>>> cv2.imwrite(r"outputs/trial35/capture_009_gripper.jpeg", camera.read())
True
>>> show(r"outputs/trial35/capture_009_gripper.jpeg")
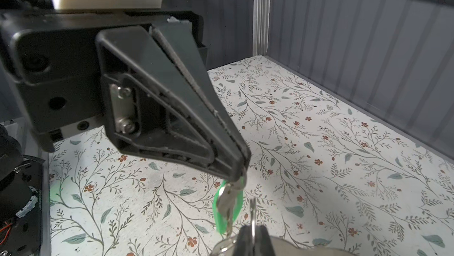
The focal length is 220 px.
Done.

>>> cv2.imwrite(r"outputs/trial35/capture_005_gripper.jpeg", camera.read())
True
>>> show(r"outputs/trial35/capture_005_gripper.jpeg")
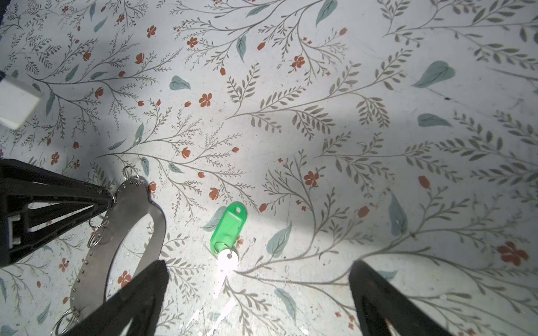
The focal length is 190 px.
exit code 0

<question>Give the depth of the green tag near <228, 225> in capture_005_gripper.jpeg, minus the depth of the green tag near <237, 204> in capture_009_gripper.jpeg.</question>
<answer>0.064 m</answer>
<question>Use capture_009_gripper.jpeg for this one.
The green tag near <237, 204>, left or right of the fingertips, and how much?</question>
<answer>Left by 0.008 m</answer>
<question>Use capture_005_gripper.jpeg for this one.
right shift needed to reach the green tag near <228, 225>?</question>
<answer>No</answer>
